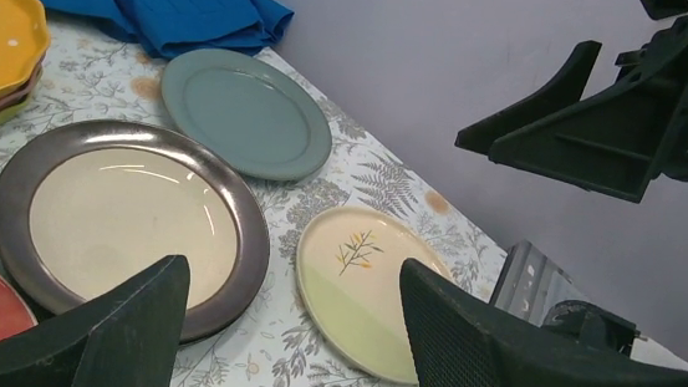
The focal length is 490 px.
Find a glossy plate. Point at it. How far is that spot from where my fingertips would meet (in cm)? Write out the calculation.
Where the fingertips would meet: at (290, 269), depth ≈ 14.9 cm
Glossy plate: at (225, 98), depth ≈ 60.1 cm
Ahead = object depth − fingertip depth = 60.1 − 14.9 = 45.2 cm
Right of the fingertips ≈ -8.4 cm
Down from the fingertips ≈ -15.4 cm
Total distance = √(ahead² + right² + down²) = √(45.2² + (-8.4)² + (-15.4)²) = 48.5 cm
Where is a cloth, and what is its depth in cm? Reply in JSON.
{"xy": [173, 3], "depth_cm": 61.8}
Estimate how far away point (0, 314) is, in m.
0.328
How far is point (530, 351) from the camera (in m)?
0.077
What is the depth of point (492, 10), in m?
0.605
